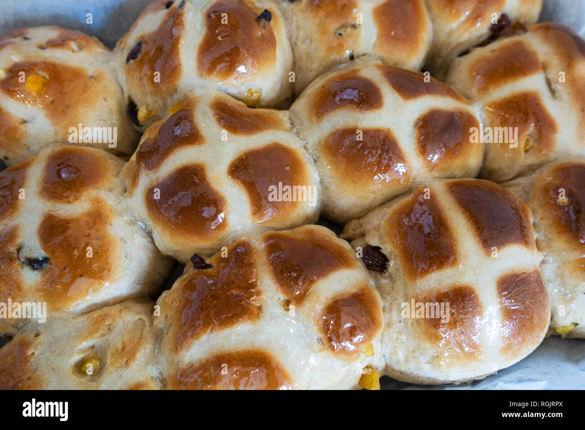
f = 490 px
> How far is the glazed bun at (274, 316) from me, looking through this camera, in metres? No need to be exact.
0.17 metres
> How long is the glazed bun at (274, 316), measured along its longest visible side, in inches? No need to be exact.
3 inches
